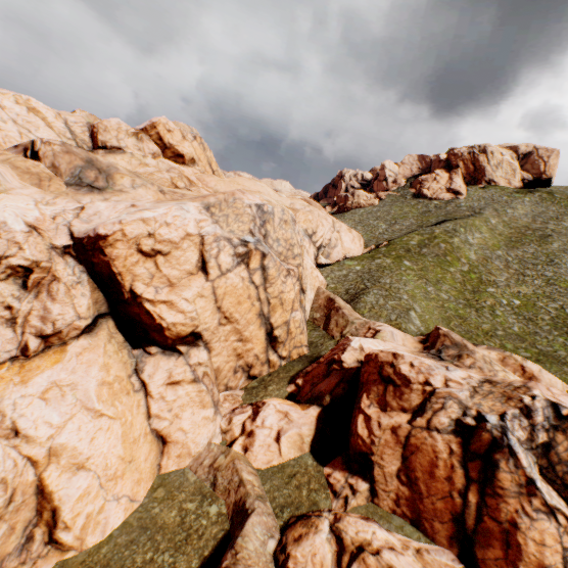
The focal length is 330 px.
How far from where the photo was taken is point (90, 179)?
29.1m

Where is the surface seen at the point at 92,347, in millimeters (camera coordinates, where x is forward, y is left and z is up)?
(20588, 11747, -3959)

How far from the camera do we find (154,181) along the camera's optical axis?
34.2 metres

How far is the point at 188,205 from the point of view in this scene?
2544 cm

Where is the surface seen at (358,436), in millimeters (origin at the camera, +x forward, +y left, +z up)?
(18950, -4407, -9032)

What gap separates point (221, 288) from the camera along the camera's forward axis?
2388cm

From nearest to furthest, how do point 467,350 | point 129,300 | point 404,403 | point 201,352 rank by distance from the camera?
point 404,403 < point 129,300 < point 201,352 < point 467,350

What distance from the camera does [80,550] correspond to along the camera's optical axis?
15.2 meters

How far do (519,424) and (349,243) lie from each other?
3998cm

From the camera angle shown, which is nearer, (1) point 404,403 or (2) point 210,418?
(1) point 404,403

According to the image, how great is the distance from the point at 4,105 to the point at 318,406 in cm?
4254

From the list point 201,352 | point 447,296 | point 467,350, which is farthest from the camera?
point 447,296

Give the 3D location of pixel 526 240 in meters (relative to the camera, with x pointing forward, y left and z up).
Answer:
(56.58, -43.30, 7.69)

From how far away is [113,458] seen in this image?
57.8 ft

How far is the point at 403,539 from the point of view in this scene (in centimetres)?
1519

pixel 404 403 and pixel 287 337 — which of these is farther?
pixel 287 337

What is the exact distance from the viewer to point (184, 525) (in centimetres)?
1630

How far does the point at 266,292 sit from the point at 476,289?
3281 centimetres

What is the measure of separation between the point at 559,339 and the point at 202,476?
37.3 metres

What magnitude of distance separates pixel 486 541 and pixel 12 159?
3976cm

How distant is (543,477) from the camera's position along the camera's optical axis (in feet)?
48.9

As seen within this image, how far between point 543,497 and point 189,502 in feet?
56.2
